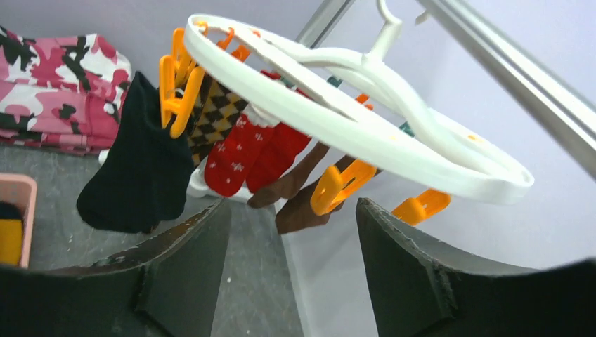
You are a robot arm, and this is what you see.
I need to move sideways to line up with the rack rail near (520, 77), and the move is 0.122 meters right.
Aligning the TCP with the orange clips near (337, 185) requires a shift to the right.
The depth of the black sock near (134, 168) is 0.289 meters.
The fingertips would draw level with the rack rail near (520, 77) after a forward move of 0.059 meters.
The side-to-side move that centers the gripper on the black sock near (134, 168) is 0.153 meters left.
